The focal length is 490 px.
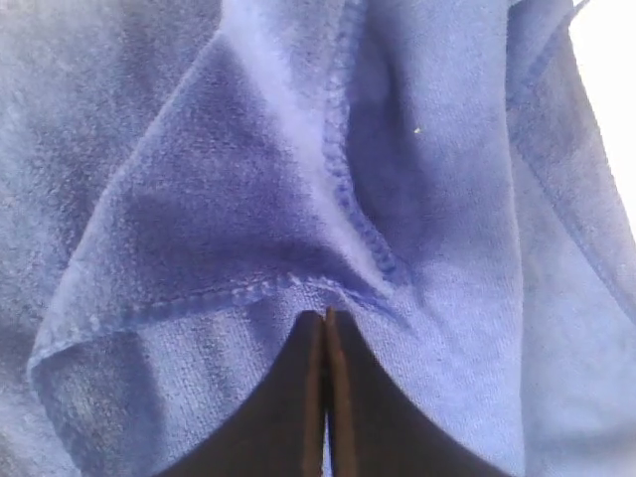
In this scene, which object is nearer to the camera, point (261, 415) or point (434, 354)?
point (261, 415)

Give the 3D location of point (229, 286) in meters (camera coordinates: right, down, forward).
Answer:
(-0.026, 0.021, 0.146)

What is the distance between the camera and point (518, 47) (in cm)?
17.5

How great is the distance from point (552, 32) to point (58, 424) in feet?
0.65

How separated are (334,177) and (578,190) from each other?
136mm

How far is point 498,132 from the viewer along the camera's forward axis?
0.16 meters

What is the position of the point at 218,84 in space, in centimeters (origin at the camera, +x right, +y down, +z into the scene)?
(-3.0, -4.0, 14.8)

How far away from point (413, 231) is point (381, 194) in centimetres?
1.7

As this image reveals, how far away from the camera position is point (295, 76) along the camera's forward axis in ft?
0.45

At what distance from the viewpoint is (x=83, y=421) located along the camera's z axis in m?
0.13

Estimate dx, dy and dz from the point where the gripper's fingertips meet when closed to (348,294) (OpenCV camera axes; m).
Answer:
(0.009, -0.005, 0.046)

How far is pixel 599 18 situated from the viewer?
0.806ft

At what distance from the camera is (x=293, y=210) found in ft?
0.52

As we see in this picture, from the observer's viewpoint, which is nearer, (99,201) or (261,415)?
(261,415)

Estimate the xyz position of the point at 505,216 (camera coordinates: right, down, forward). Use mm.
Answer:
(62, 0, 162)

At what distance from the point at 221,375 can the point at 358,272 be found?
0.05m

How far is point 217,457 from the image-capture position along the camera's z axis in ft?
0.21

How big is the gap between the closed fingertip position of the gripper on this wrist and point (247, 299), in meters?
0.04

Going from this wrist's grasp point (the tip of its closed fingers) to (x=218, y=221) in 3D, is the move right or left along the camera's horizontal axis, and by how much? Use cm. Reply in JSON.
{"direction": "left", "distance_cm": 3.1}

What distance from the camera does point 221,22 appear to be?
0.15m

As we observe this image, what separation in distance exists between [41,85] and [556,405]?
9.26 inches

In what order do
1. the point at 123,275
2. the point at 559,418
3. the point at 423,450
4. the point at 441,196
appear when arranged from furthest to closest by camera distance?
the point at 559,418 > the point at 441,196 > the point at 123,275 > the point at 423,450

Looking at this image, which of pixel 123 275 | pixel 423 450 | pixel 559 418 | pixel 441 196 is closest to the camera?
pixel 423 450

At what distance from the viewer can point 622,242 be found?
0.24 metres

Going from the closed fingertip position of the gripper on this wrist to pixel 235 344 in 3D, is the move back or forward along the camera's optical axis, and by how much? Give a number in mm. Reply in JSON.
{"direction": "forward", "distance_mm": 32}

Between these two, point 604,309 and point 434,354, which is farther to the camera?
point 604,309

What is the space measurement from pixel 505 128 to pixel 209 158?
0.10 meters
